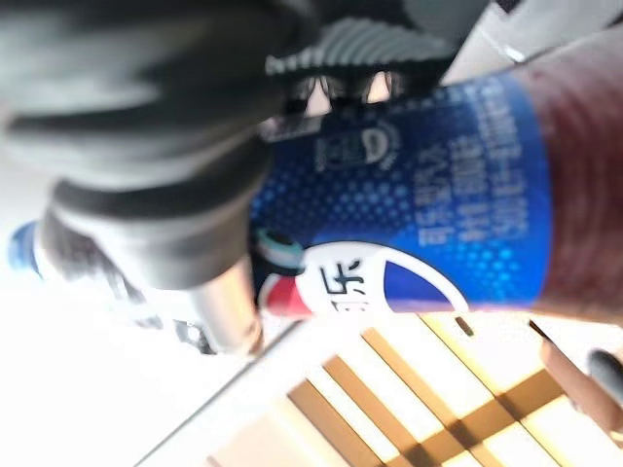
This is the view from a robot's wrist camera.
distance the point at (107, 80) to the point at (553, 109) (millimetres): 88
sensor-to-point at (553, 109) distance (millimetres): 68
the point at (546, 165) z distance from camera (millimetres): 64
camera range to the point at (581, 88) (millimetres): 67
